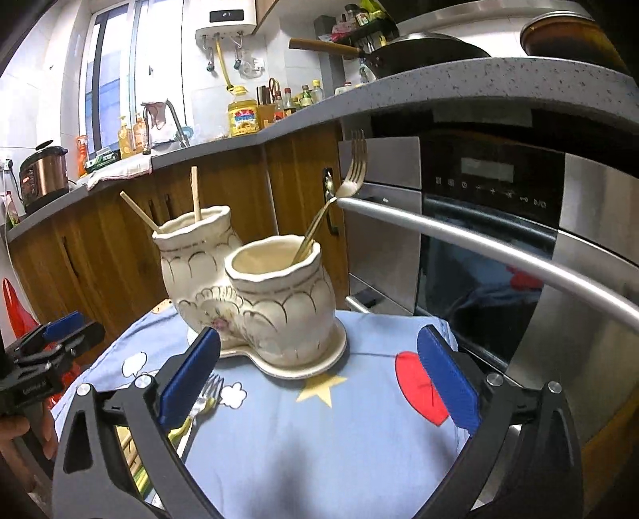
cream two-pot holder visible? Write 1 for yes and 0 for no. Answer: 1
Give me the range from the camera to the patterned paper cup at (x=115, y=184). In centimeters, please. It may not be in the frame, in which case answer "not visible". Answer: not visible
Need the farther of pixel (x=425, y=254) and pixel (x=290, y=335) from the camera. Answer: Pixel (x=425, y=254)
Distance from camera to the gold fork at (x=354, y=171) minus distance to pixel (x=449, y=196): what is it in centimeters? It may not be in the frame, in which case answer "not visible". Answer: -8.0cm
